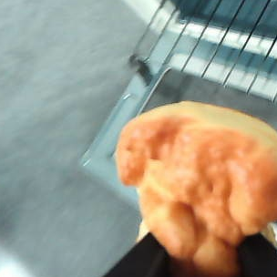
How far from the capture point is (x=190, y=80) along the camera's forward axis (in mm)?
433

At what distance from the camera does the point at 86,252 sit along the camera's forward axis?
0.425 m

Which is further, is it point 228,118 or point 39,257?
point 39,257

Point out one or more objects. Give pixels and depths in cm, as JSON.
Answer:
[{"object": "golden-tan bread", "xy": [208, 176], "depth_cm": 9.3}]

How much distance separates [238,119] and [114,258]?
0.322 metres

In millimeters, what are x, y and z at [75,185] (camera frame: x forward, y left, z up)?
(474, 68, -52)

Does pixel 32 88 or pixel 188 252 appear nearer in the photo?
pixel 188 252

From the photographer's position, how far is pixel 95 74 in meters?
0.535

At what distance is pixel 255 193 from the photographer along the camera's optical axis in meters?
0.087

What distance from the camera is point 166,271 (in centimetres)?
9.7

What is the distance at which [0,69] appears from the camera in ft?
2.240

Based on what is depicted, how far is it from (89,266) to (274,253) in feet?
1.143

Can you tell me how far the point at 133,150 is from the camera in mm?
101

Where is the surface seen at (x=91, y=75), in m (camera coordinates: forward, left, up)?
(0.539, 0.059, 0.081)

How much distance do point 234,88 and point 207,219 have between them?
0.320m

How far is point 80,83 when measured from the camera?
0.546 meters

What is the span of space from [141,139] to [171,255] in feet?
0.091

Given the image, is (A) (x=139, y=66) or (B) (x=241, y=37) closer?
(B) (x=241, y=37)
